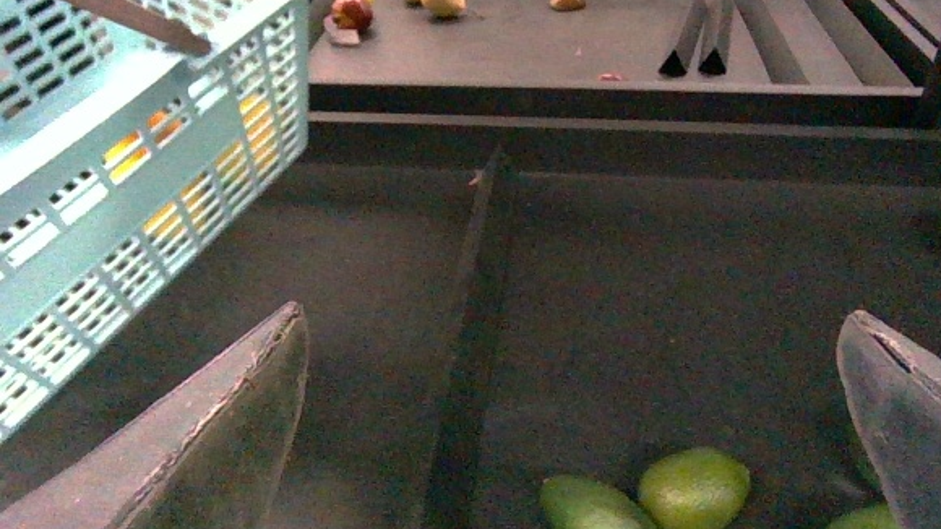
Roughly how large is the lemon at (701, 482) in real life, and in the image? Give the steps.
Real size ≈ 7.1 cm
Endpoints: (659, 525), (728, 456)
Size in pixels = sqrt((728 - 659)^2 + (525 - 456)^2) = 98 px
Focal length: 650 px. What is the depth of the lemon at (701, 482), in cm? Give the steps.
Distance = focal length * real size / size in pixels = 650 * 7.1 / 98 = 47.1 cm
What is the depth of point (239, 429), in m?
0.08
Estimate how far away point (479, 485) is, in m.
0.50
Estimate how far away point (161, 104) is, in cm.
33.2
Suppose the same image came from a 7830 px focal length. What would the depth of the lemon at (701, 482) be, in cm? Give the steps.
Distance = focal length * real size / size in pixels = 7830 * 7.1 / 98 = 567.3 cm
